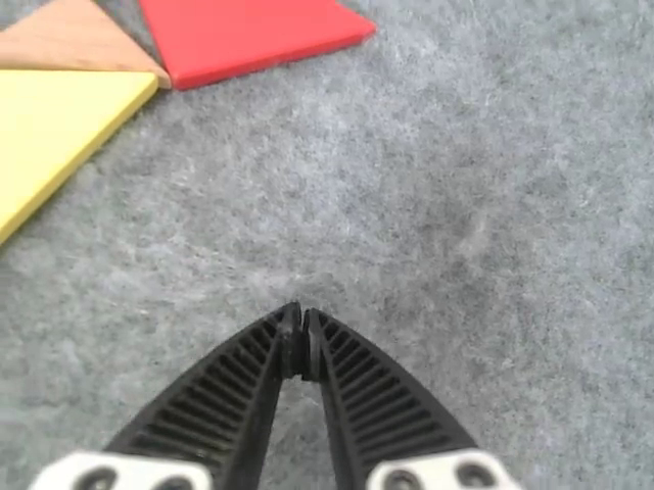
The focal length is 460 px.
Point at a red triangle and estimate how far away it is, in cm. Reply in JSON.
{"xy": [246, 35], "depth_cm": 14.0}
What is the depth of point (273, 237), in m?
0.143
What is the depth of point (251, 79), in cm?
14.7
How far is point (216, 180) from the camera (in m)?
0.140
